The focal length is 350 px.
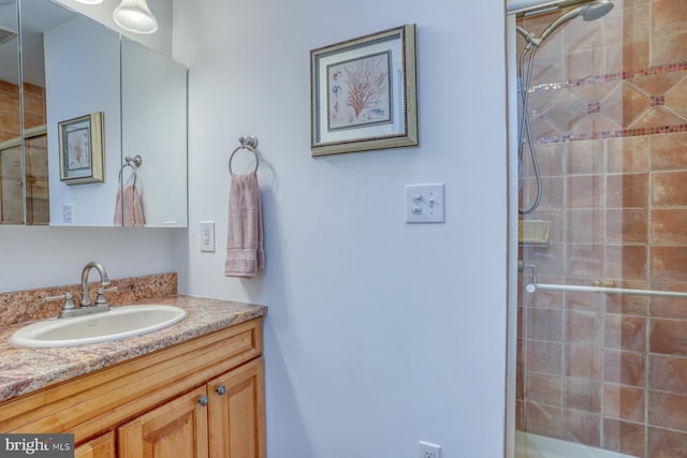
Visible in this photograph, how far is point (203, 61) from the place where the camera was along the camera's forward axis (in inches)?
60.4

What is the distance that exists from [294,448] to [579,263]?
4.44 feet

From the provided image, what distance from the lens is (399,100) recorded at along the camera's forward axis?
1113 mm

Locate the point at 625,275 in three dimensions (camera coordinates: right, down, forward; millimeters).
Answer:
(1150, 188, 1417)

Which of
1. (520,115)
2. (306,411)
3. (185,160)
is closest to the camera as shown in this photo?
(520,115)

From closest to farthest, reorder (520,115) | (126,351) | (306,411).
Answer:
1. (126,351)
2. (520,115)
3. (306,411)

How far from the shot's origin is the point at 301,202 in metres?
1.30

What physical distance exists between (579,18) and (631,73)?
1.21 feet

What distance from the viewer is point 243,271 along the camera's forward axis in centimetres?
130

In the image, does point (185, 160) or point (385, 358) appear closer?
point (385, 358)

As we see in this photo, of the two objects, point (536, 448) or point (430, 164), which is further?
point (536, 448)

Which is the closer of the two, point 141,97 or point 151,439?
point 151,439

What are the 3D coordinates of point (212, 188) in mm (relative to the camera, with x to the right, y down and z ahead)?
(-572, -178, 1511)

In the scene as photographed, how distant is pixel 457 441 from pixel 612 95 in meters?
1.39

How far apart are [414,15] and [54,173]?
132 centimetres

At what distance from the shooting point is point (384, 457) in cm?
117

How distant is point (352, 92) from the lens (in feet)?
3.92

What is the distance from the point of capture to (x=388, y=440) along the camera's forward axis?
1160 millimetres

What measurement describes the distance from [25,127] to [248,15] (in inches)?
34.9

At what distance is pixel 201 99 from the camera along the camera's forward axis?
1542mm

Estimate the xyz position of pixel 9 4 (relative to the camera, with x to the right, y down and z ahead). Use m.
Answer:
(-1.04, -0.70, 1.08)

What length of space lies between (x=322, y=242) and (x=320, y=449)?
0.77m

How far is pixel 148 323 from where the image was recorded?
51.7 inches
